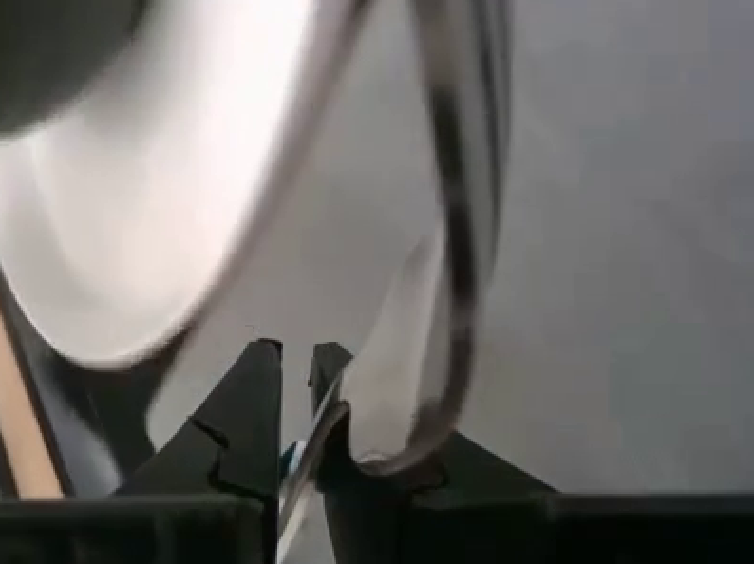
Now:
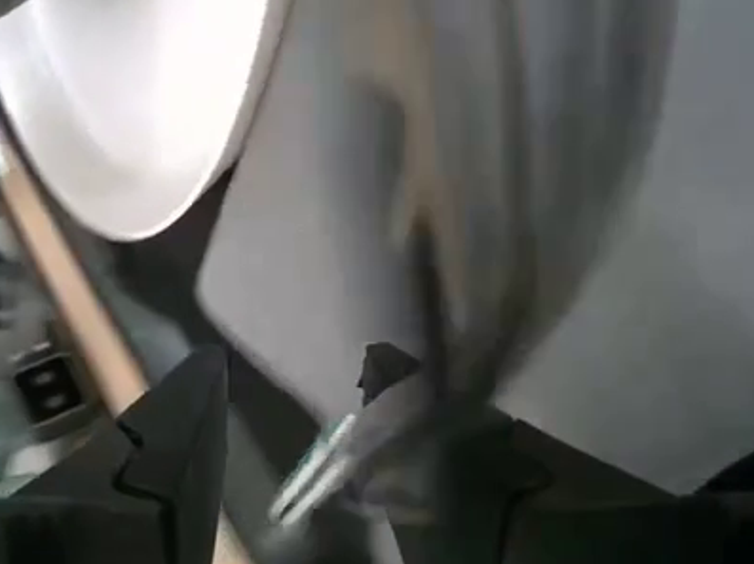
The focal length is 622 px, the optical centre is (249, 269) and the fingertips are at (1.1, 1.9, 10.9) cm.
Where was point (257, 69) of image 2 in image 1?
[241, 229]
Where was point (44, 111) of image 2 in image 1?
[20, 214]
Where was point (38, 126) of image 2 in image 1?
[10, 226]
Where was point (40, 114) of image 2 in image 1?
[15, 216]
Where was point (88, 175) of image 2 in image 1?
[52, 288]
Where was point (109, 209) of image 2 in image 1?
[65, 325]
